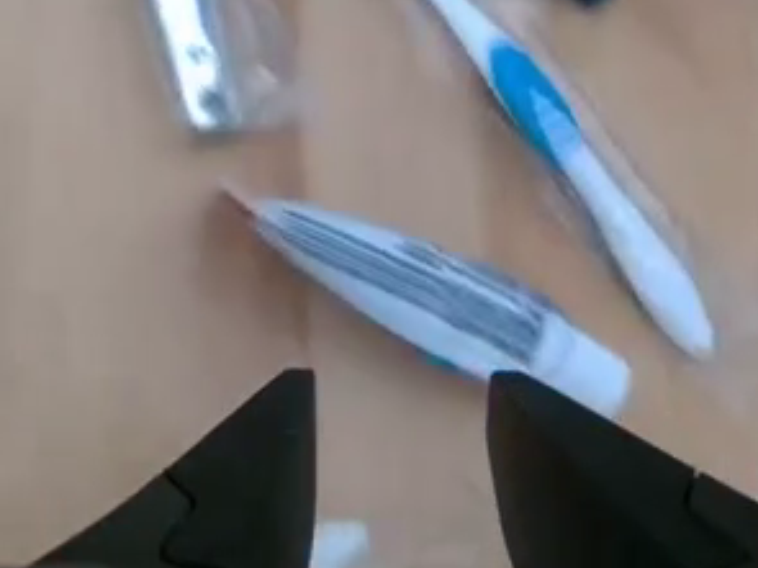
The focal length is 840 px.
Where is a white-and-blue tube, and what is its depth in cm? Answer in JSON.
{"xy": [440, 301], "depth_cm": 17.3}
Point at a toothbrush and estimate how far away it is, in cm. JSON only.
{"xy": [533, 93], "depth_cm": 20.5}
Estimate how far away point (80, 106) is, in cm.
18.3
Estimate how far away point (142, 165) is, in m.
0.183
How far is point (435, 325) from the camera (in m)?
0.174
